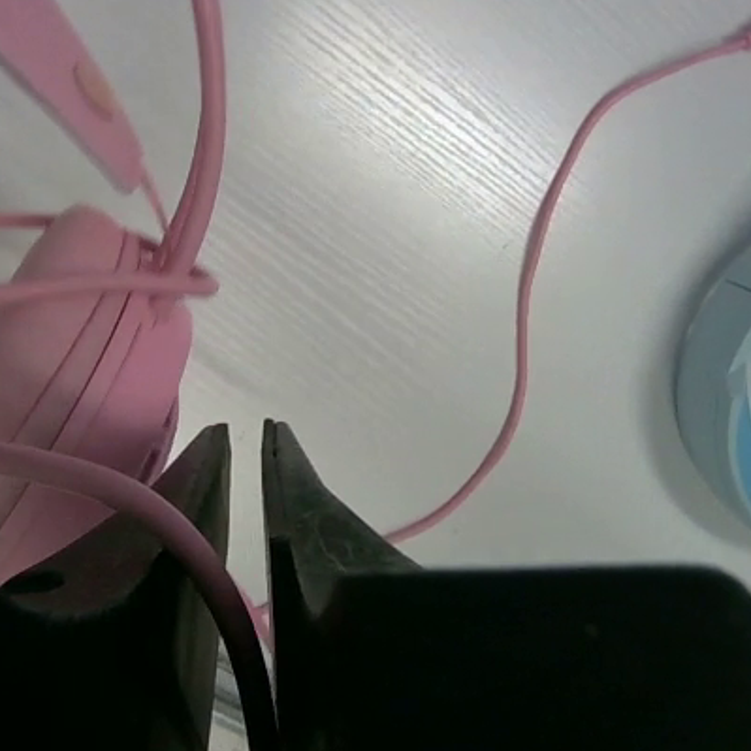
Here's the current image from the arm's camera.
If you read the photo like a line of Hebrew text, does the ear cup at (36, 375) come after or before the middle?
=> after
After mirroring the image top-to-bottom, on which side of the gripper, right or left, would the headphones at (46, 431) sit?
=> left
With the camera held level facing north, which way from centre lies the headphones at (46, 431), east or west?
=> west
